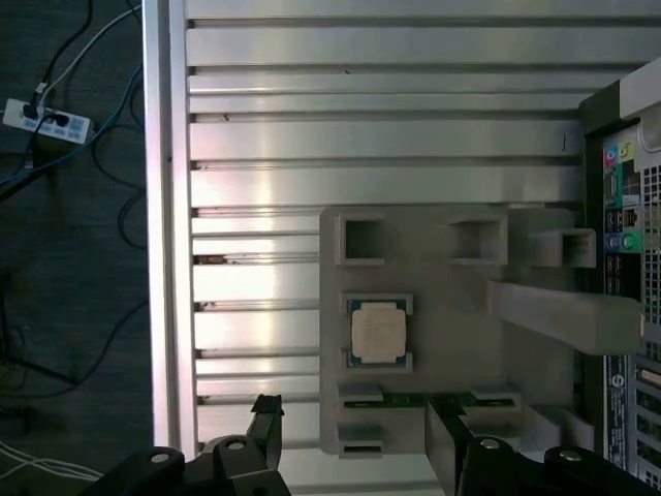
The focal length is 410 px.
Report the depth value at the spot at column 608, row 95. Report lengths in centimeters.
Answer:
30.4 cm
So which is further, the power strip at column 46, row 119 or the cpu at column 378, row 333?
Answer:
The power strip
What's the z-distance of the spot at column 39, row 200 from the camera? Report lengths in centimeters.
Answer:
114.6 cm
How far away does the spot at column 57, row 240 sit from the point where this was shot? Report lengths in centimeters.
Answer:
115.0 cm
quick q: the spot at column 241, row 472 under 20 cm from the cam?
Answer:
Yes
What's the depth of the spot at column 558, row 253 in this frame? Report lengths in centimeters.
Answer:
30.6 cm
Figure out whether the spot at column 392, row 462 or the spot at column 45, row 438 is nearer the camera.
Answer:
The spot at column 392, row 462
